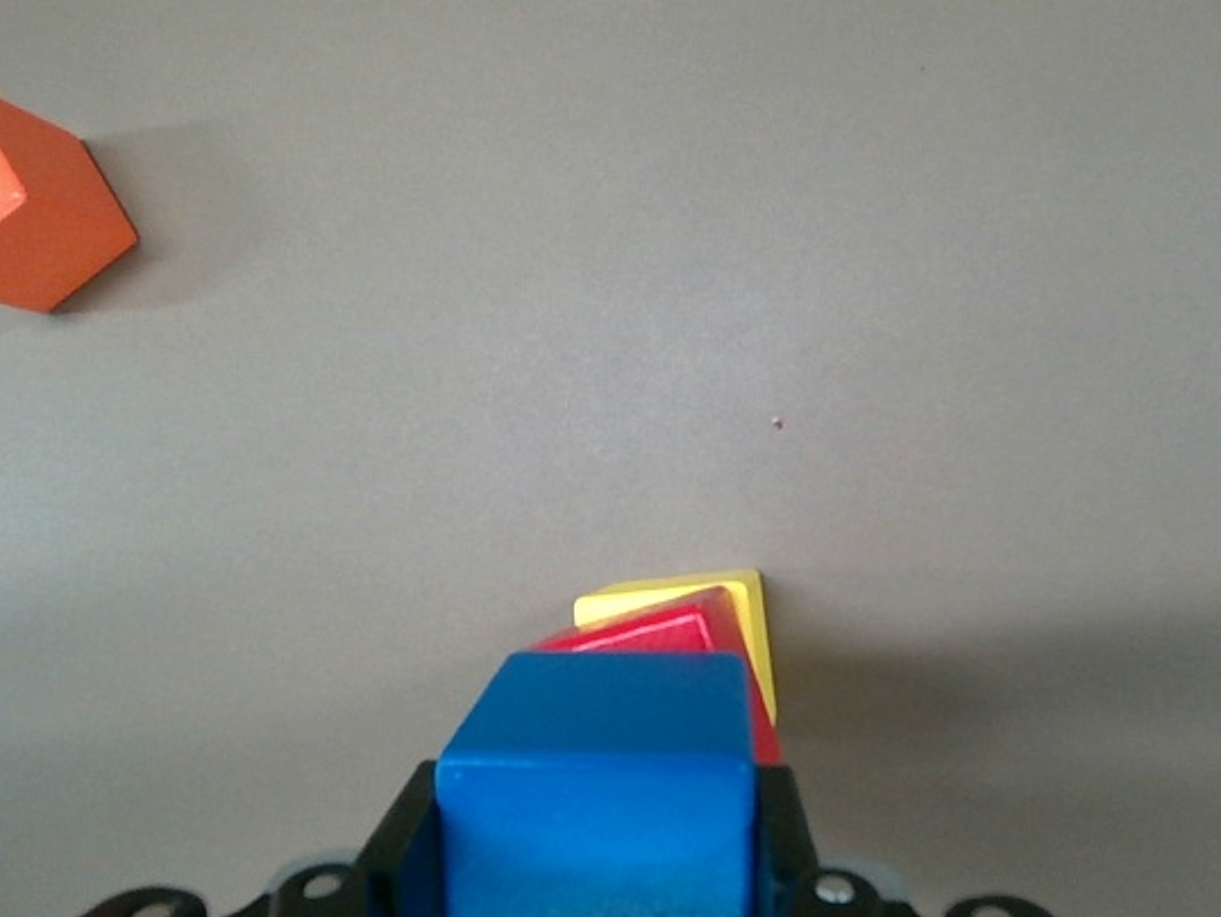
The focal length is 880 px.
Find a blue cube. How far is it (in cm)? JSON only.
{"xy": [595, 854], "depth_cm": 12.8}
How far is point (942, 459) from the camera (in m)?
0.28
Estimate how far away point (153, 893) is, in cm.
11.1
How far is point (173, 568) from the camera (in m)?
0.32
